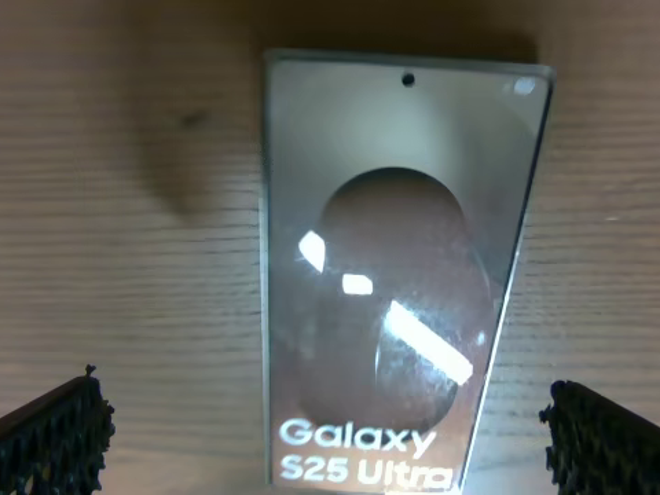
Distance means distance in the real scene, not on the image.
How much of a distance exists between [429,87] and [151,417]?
15.5 centimetres

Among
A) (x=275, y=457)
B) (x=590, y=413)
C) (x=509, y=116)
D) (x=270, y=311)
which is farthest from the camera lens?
(x=275, y=457)

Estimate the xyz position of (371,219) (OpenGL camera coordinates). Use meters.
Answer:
(0.012, 0.008, -0.131)

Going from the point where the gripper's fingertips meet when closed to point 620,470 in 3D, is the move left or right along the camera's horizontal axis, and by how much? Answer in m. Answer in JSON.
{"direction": "right", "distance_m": 0.048}

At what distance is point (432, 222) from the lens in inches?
5.15

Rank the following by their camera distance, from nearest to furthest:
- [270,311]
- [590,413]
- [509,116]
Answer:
[590,413]
[509,116]
[270,311]

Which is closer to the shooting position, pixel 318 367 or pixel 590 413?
pixel 590 413

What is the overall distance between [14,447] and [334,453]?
0.123 meters

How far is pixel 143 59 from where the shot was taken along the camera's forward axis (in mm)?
124

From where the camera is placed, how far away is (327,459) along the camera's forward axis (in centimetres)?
17.2

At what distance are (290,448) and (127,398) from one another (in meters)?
0.065

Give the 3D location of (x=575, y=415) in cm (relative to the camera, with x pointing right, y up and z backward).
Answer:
(4.8, -3.3, -8.6)

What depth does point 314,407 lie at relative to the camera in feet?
0.530

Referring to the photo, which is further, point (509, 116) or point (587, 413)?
point (509, 116)

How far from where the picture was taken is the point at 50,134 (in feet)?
0.433

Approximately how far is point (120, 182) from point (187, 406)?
88 mm

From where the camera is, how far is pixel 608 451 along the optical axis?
0.076m

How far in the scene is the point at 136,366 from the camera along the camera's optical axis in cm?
16.4

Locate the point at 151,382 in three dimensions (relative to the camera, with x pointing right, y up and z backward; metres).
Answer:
(-0.066, -0.050, -0.167)

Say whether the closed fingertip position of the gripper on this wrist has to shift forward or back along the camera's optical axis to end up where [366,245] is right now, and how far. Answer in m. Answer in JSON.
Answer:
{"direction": "forward", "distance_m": 0.039}

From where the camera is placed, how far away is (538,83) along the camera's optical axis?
0.374 ft

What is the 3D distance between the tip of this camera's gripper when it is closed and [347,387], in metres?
0.063

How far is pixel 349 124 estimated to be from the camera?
12.1cm

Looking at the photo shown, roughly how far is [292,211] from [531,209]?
0.244ft

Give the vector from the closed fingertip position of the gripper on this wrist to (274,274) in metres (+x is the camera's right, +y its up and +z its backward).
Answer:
(-0.018, 0.026, -0.044)

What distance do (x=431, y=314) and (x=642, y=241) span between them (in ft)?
0.239
